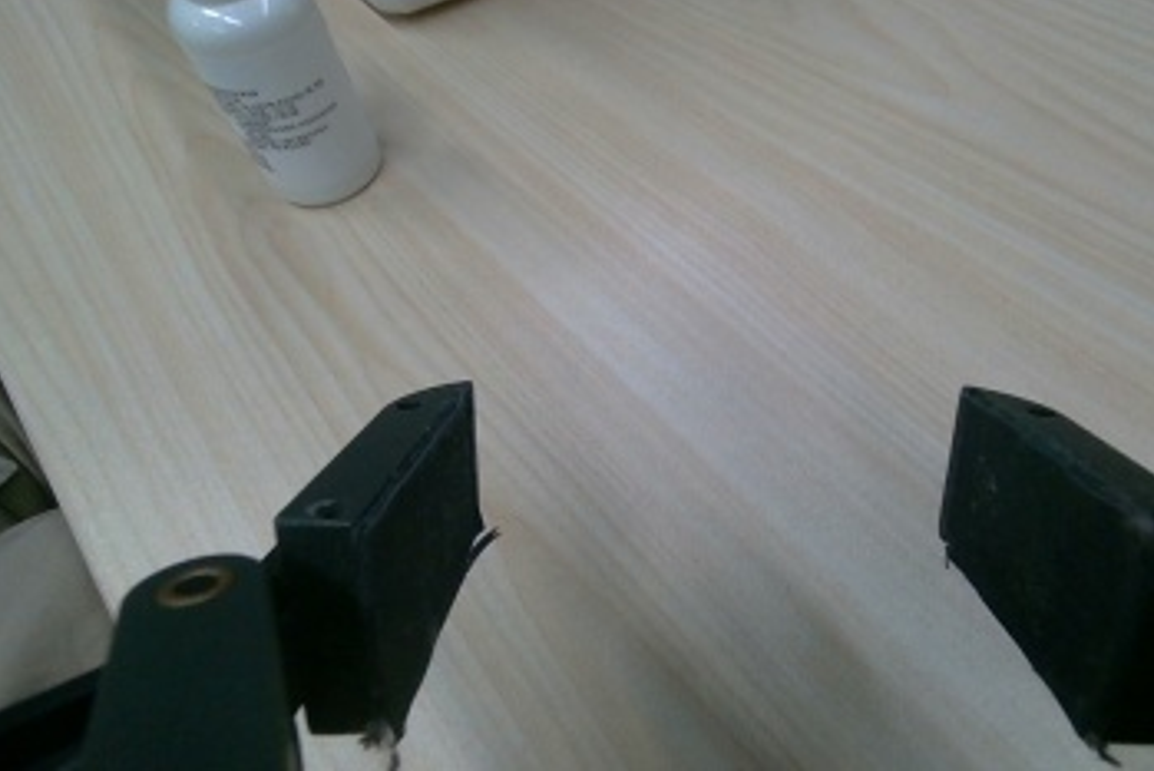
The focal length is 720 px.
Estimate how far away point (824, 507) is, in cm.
14.3
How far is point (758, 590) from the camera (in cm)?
13.5
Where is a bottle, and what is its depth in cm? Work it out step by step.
Location: (279, 84)
Endpoints: (221, 108), (336, 50)
Span in pixels = √((336 − 221)² + (108 − 50)²) = 129 px
Real span ≈ 3.0 cm
Depth = focal length × real span ÷ span in pixels = 720 × 3.0 ÷ 129 = 16.7 cm
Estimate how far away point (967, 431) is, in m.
0.093
